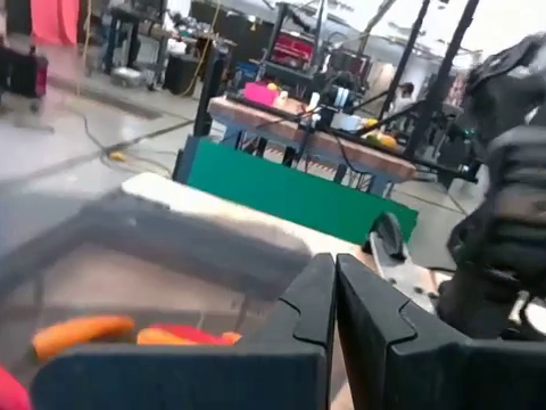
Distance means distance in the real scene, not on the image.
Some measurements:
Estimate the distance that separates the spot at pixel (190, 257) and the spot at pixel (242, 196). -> around 100.8 cm
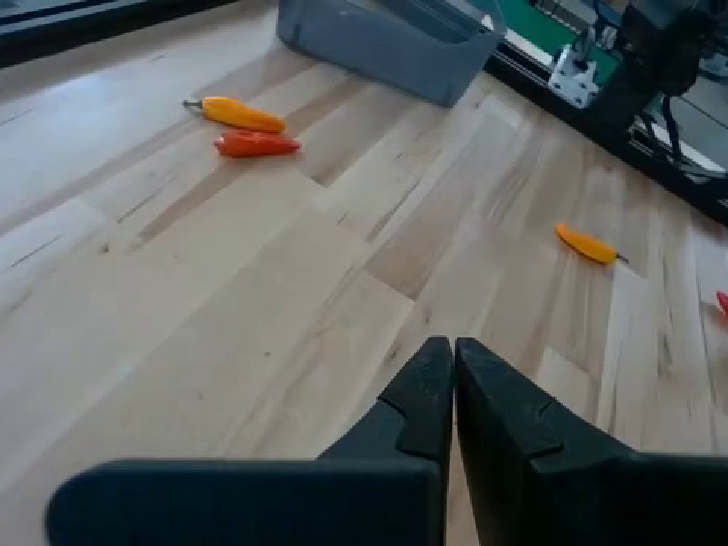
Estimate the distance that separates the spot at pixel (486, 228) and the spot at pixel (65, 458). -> around 28.8 cm
